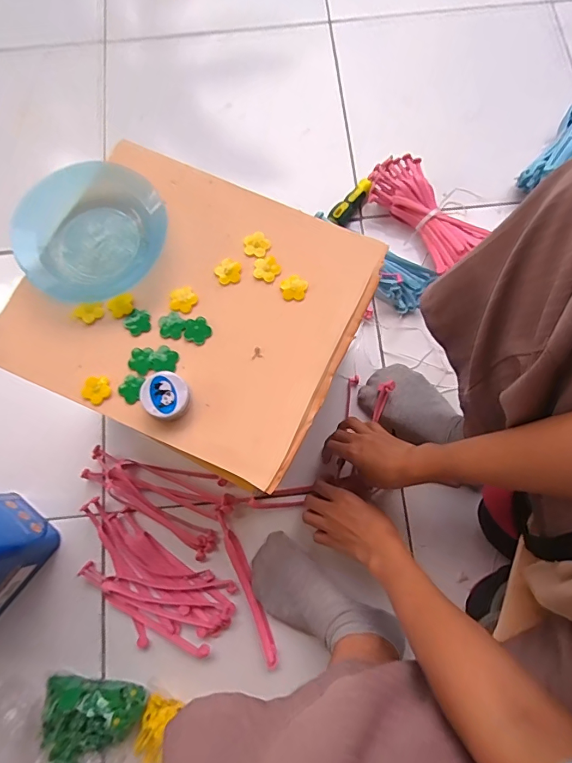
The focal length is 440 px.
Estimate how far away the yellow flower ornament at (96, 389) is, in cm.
36.2
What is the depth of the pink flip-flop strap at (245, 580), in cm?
55.6
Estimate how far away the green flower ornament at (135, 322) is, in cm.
38.1
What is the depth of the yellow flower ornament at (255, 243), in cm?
39.5
